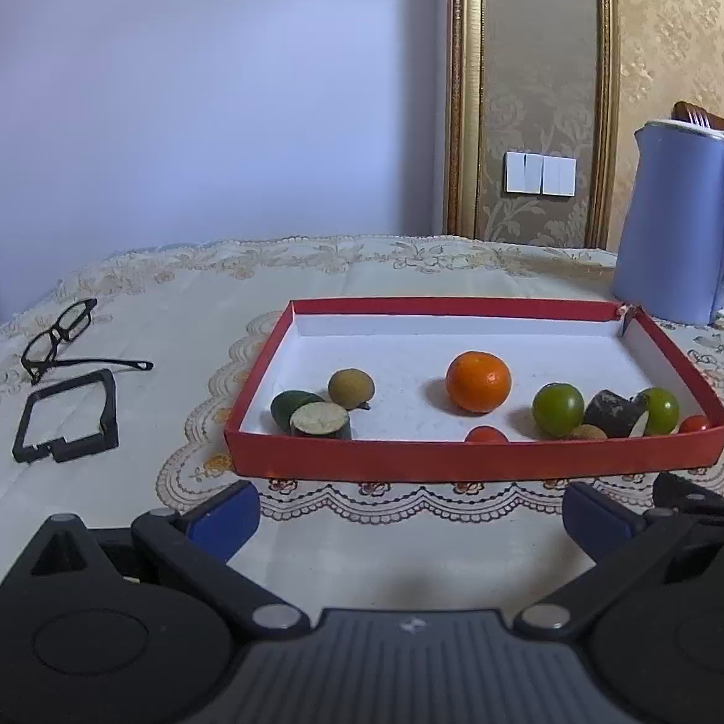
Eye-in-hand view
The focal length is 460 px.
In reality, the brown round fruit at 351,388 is 31 mm wide.
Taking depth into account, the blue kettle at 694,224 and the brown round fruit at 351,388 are 405 mm apart.
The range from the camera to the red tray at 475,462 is 240 mm.
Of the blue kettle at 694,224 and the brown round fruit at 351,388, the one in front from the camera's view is the brown round fruit.
